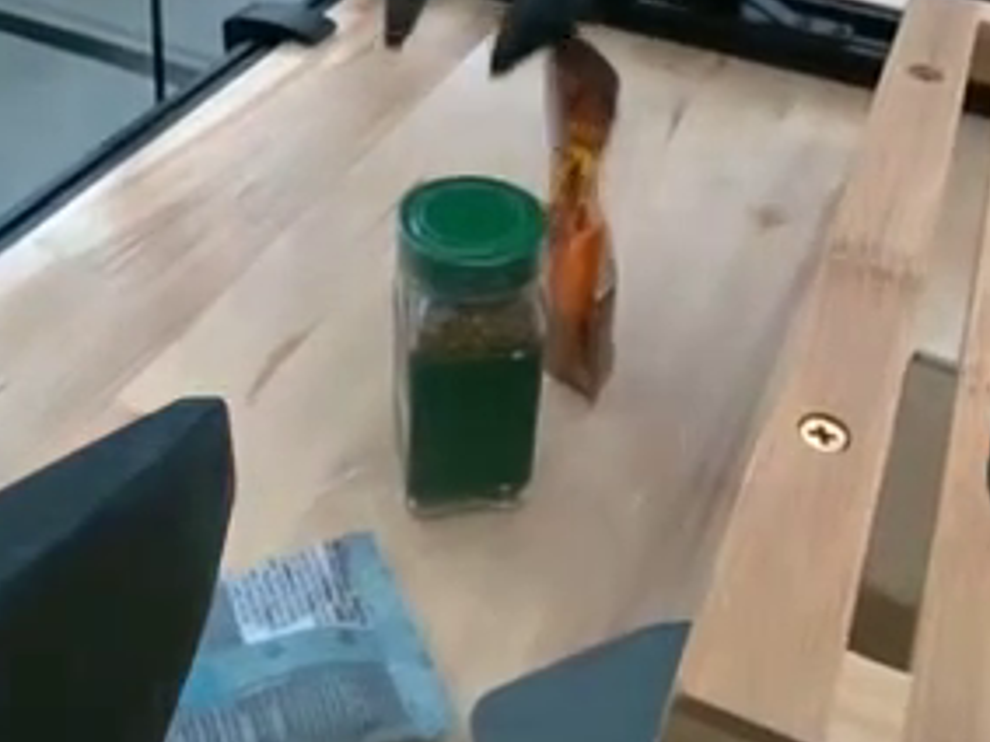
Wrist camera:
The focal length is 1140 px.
Prompt: Should a rope on the grey pouch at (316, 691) be pulled rightwards to centre it in the frame?
Response: yes

Prompt: Zoomed in at the bottom of this image and scrolling up, which of the green-lidded jar or the grey pouch comes into view first?
Response: the grey pouch

Prompt: When passing the green-lidded jar over to the grey pouch, does the object travel leftward in the photo?
Response: yes

